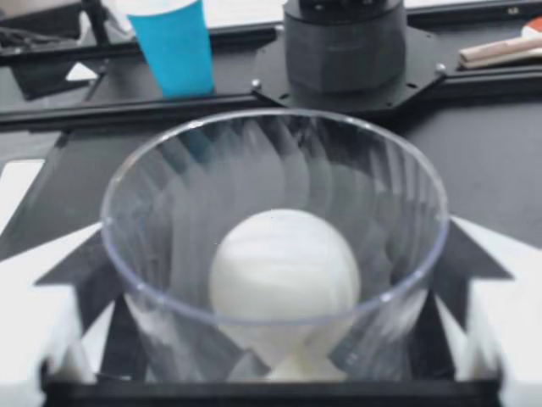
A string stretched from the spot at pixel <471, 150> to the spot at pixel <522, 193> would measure 3 inches.
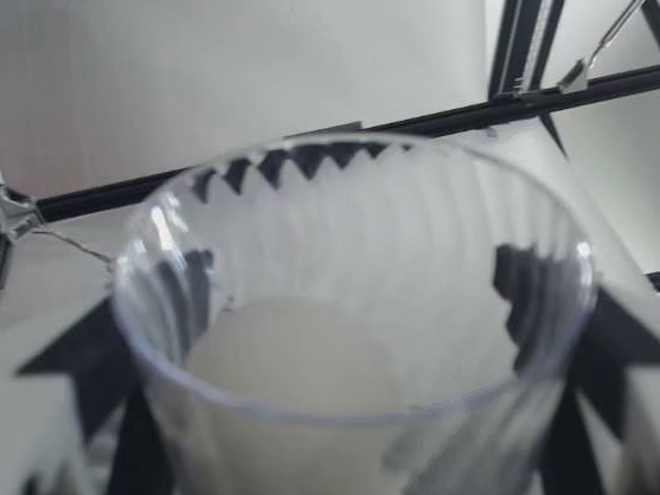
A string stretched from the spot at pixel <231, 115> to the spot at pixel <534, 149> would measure 13 inches.
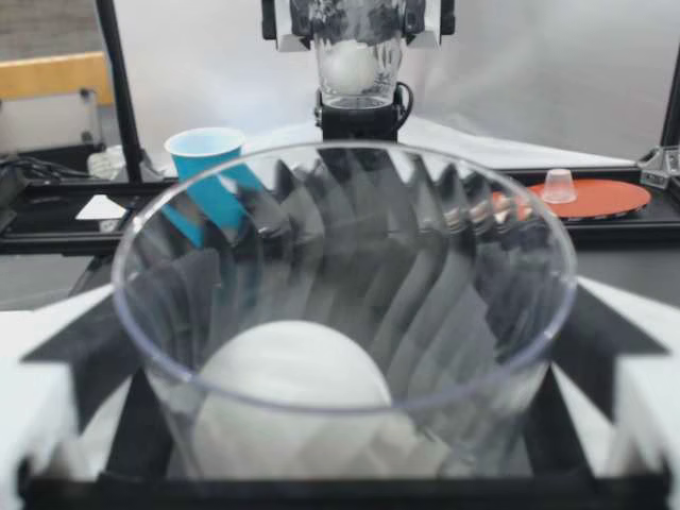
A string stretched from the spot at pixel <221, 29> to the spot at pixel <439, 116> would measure 15 inches.
